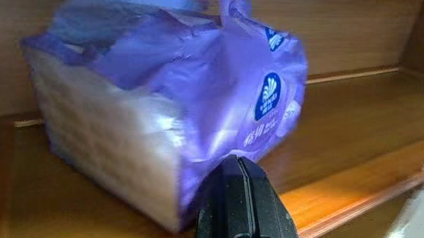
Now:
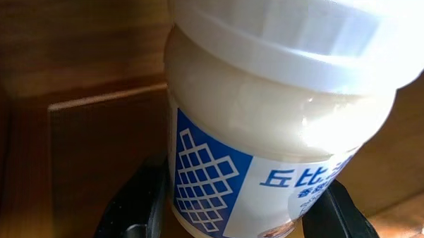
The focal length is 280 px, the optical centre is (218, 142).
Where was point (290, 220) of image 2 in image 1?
out of view
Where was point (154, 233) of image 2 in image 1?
on the gripper
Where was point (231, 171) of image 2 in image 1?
out of view
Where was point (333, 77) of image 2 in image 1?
out of view
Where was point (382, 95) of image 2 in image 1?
out of view
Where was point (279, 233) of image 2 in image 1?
out of view
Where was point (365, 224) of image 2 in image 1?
on the gripper
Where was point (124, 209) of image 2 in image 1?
on the gripper
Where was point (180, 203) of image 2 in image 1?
on the gripper
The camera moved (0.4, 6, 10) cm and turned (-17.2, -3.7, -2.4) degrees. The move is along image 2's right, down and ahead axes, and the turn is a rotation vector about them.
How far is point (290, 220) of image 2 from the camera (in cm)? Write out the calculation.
Same point in image 1: out of view, so can't triangulate
Depth by eye ≈ 8.8 cm
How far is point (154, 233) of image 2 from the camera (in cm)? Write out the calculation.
Same point in image 1: it moves with the camera, so can't triangulate
Depth by eye ≈ 8.2 cm
